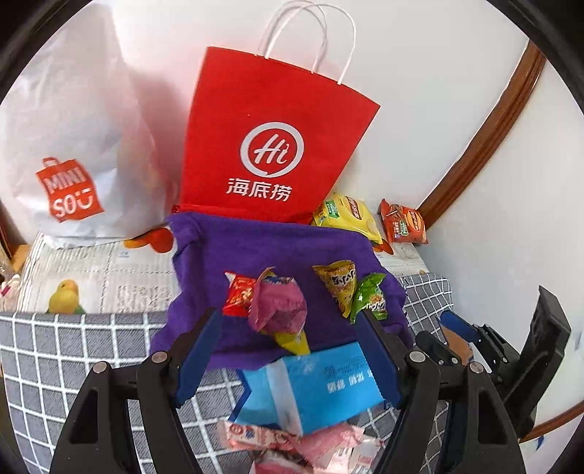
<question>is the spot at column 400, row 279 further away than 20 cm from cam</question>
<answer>Yes.</answer>
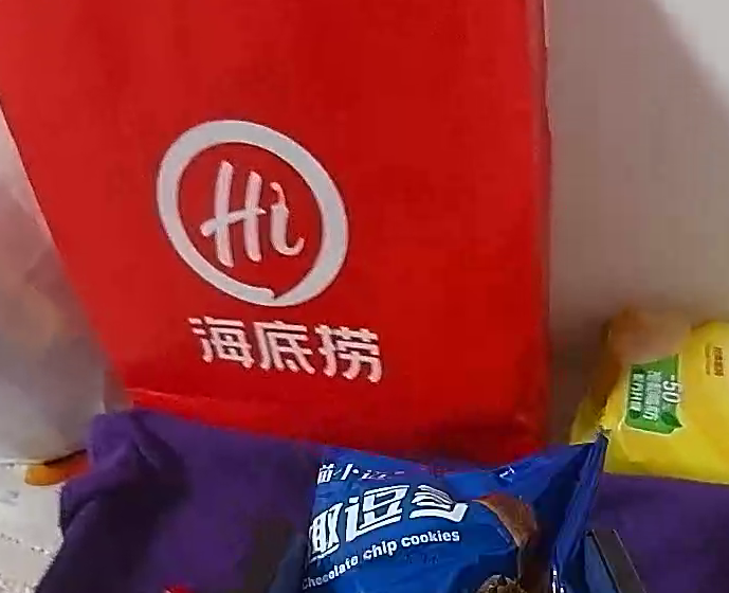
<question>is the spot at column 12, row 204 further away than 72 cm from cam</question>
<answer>No.</answer>
